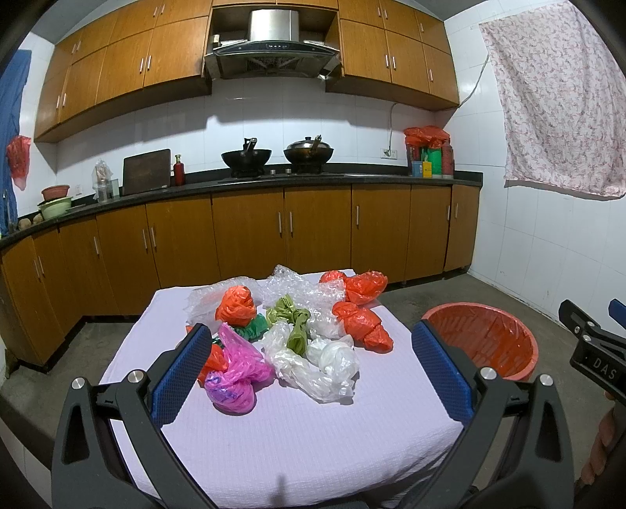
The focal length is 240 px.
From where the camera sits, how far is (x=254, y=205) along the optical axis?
46.71 inches

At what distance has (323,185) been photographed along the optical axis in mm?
1243

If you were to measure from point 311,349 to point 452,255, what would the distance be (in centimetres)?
166.5

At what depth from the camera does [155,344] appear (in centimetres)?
36.9

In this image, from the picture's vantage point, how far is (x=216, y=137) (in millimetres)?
1489

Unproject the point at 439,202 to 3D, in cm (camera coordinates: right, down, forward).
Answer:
(86.9, -35.9, 145.6)

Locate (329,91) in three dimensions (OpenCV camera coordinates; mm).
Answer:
(131, -1266, 1551)

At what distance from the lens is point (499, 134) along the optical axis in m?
1.21

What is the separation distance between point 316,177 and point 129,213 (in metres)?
1.04

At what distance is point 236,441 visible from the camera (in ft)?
0.70

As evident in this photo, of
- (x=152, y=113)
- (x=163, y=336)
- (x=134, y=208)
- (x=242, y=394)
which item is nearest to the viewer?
(x=242, y=394)

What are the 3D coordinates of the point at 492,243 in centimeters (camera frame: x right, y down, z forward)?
(138.4, -8.8, 147.8)

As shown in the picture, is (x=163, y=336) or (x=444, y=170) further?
(x=444, y=170)

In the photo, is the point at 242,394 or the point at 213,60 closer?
the point at 242,394

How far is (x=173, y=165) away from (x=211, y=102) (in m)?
0.54

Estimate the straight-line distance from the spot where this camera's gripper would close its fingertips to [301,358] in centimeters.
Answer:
22.1

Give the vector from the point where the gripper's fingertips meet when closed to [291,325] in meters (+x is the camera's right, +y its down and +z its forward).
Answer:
(-0.039, 0.098, 0.305)

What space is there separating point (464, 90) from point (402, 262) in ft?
5.27

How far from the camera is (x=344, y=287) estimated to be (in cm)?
49.2

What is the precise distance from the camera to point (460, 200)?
1489 millimetres

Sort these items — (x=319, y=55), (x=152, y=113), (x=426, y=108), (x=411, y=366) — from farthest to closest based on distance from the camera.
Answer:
(x=426, y=108) → (x=152, y=113) → (x=319, y=55) → (x=411, y=366)

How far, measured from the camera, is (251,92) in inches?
56.91

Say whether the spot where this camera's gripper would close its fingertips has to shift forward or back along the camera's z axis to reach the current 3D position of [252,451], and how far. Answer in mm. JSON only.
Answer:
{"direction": "forward", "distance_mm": 70}

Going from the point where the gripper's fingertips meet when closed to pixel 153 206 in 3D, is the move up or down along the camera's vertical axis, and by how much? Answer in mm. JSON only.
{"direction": "up", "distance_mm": 284}

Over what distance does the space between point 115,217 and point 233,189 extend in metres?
0.72

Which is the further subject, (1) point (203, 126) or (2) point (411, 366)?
(1) point (203, 126)

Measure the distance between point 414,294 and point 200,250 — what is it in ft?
4.46
